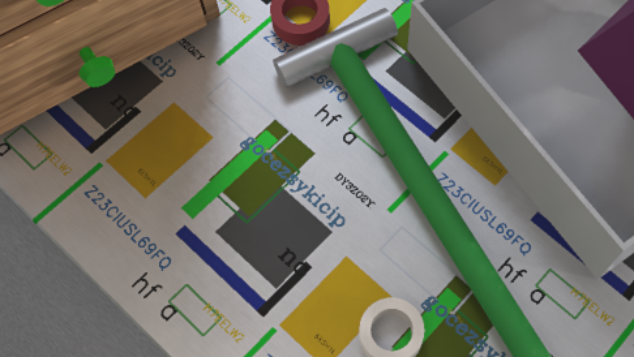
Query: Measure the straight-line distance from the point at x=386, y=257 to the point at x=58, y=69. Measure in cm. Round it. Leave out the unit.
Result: 30
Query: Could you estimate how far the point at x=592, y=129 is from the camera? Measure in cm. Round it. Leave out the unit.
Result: 72
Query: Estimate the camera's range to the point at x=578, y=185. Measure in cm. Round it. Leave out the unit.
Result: 70
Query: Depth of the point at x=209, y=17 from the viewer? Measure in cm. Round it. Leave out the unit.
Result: 78
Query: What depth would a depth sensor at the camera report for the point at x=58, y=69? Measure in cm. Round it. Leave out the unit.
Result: 71
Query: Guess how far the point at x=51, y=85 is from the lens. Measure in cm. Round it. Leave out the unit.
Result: 72
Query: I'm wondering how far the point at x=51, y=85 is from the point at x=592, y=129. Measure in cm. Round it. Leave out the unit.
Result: 45
